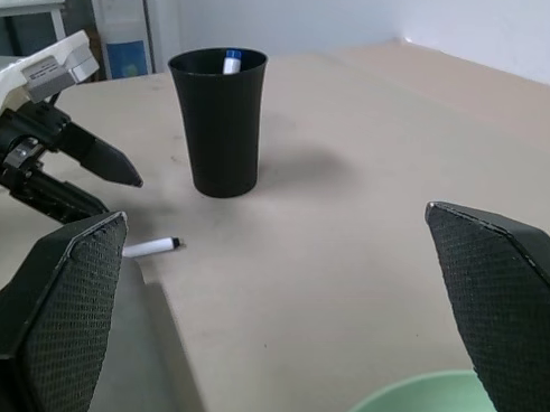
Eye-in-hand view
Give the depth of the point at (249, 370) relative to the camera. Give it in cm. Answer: Its depth is about 24.4 cm.
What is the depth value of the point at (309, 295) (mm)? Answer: I'd estimate 294 mm.
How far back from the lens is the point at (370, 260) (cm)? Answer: The camera is 32.4 cm from the point at (370, 260).
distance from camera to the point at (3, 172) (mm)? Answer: 278 mm or so.
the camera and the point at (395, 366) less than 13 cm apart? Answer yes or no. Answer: No.
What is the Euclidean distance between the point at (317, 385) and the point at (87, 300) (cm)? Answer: Estimated: 18.6 cm.
